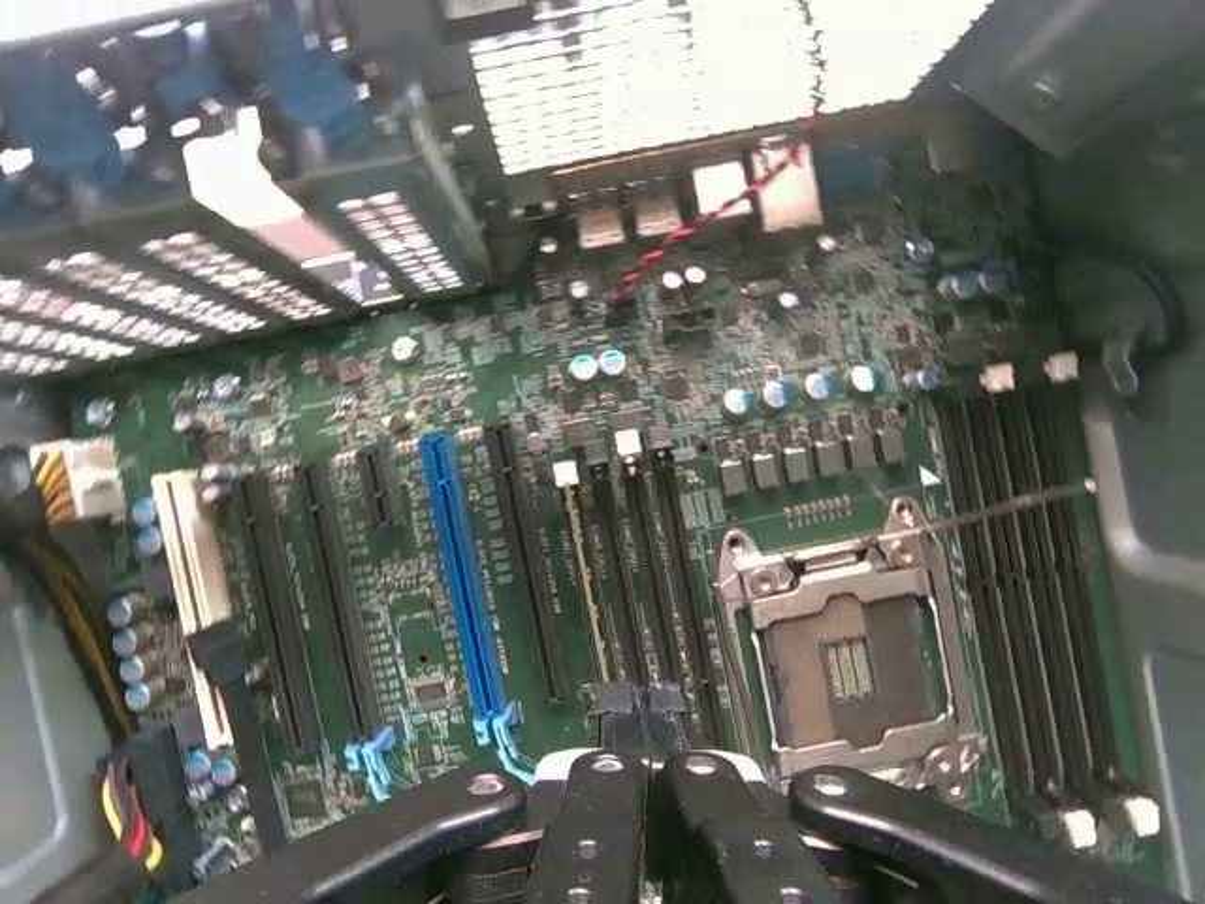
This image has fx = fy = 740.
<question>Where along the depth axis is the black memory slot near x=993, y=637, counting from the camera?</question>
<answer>23.8 centimetres</answer>
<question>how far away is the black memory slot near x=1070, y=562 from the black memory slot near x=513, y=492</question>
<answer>18.1 centimetres</answer>
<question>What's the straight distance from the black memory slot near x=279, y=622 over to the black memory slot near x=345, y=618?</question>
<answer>2.1 centimetres</answer>
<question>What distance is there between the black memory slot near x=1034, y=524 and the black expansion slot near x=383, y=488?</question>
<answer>20.8 centimetres</answer>
